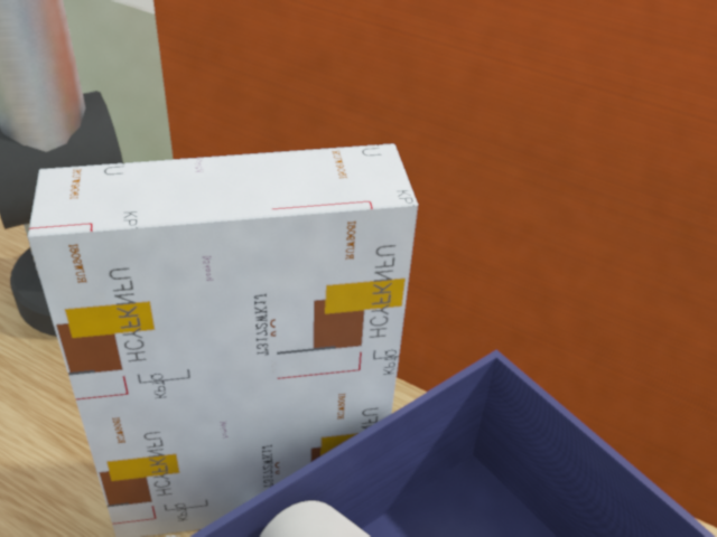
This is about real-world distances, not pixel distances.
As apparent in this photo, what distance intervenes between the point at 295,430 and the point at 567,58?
485 millimetres

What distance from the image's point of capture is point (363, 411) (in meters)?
0.54

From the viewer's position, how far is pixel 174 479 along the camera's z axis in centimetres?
55.2

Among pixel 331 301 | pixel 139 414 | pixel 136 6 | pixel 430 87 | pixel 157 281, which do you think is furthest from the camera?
pixel 136 6

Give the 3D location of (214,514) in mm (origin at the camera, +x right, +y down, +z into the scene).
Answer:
(-104, 178, 590)

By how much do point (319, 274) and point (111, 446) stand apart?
0.619ft

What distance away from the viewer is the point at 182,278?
0.43 meters

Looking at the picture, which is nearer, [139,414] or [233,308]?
[233,308]

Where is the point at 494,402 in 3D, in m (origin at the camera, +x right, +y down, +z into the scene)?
(0.099, 0.098, 0.606)

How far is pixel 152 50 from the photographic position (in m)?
1.72

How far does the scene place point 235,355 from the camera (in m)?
0.48

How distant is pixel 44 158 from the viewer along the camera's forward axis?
625mm

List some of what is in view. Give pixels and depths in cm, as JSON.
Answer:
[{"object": "box", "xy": [223, 318], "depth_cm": 45.7}]

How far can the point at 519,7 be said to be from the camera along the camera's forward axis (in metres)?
0.81

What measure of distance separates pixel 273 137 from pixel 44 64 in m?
0.51

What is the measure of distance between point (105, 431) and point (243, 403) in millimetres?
88

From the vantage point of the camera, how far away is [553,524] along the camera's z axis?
0.61m

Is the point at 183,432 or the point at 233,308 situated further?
the point at 183,432
